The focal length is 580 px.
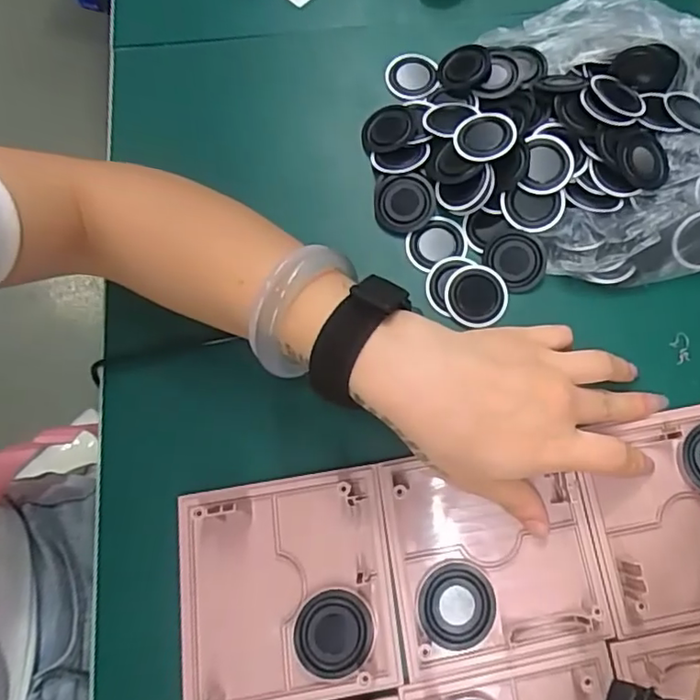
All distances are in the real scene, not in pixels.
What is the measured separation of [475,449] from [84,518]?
0.338 m

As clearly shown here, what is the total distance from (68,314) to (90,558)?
84.3 cm

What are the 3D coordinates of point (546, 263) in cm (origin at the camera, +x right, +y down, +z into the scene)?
(12.3, -5.5, 34.2)

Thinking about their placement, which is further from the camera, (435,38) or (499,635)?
(435,38)

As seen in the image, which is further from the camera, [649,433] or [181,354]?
[181,354]

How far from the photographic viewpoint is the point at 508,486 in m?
0.286

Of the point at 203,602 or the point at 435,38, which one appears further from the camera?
the point at 435,38

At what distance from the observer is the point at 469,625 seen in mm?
304

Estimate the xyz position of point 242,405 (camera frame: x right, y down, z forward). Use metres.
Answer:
(-0.061, 0.031, 0.368)

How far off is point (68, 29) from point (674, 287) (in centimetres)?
165.6

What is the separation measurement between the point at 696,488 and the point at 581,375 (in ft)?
0.323

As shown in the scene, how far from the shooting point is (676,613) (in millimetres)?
295

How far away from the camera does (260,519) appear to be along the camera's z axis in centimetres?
33.4

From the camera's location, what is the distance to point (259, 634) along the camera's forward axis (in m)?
0.323

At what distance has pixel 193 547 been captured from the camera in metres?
0.337

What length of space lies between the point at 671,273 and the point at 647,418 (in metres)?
0.095

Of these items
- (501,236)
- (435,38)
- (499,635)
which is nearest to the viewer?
(499,635)

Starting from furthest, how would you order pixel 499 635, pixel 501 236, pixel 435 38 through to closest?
pixel 435 38 → pixel 501 236 → pixel 499 635

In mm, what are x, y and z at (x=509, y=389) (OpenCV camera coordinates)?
(74, 18, 260)

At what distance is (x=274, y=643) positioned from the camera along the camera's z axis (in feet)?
1.051

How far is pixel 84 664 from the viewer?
40.4 cm

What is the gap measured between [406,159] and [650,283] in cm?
17.6

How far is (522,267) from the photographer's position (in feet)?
1.130
